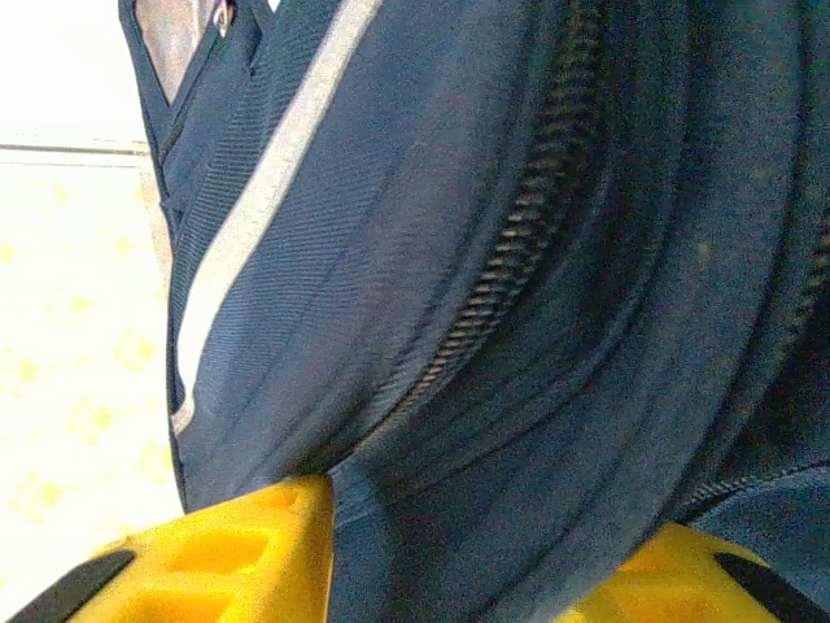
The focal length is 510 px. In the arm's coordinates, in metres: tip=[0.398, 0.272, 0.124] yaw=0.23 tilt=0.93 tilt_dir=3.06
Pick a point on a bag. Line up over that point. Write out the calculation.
Bag: pixel (519, 325)
Going straight down, the gripper lands at: (422, 498)
Error right in the image ~ 0.023 m
Error up in the image ~ 0.037 m
Image right, in the arm's axes = (cos(yaw), sin(yaw)) = (cos(0.23), sin(0.23)) = (0.974, 0.228)
Image up, in the arm's axes = (-sin(yaw), cos(yaw)) = (-0.228, 0.974)
Move = error right * image right + error up * image up = 0.023 * (0.974, 0.228) + 0.037 * (-0.228, 0.974) = (0.014, 0.041) m
New position = tip + move = (0.398, 0.272) + (0.014, 0.041) = (0.412, 0.313) m
Length of the move = sqrt(0.014**2 + 0.041**2) = 0.043 m
Lined up to begin with (within 0.02 m)? 0.043 >= 0.02, so no
